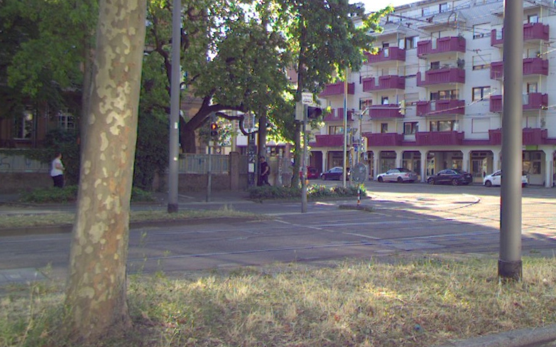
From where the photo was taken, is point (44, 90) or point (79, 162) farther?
point (44, 90)

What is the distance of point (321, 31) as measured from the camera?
27.2 meters

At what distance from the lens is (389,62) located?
6275cm

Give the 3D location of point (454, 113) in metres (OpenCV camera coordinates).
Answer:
(16.49, -5.37, 56.34)

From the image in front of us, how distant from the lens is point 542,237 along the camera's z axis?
41.2ft

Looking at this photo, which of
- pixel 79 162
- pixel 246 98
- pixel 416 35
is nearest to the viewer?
pixel 79 162

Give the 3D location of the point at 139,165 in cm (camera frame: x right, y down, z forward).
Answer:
(-610, -34, 2824)

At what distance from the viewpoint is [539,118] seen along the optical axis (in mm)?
48994

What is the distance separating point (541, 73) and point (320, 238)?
43.7 metres

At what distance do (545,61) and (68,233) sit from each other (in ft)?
169

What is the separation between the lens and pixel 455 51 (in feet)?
184

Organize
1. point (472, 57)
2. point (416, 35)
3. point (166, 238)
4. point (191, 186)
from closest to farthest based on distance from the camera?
point (166, 238) → point (191, 186) → point (472, 57) → point (416, 35)

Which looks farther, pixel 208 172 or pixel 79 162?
pixel 208 172

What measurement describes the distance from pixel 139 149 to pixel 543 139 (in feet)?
116

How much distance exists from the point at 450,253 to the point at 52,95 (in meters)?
27.9

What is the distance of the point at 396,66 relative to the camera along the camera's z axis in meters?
61.9

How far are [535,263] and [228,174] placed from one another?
79.8ft

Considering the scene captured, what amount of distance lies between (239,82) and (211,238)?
14.9m

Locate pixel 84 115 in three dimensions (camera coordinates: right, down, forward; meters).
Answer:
(-1.30, -0.38, 4.32)

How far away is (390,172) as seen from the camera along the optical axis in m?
59.4

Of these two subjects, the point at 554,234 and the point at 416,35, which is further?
the point at 416,35

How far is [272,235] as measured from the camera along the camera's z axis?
1253 cm

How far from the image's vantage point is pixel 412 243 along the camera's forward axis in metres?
11.4
